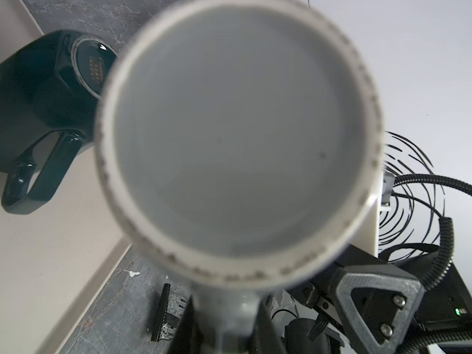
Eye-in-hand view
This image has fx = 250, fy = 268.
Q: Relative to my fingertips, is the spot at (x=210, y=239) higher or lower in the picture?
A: Higher.
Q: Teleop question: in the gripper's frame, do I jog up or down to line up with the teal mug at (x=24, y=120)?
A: Up.
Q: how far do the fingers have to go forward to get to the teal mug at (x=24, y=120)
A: 4.0 in.
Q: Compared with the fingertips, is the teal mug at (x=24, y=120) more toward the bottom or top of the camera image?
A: Top.
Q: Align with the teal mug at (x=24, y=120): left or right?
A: Left.
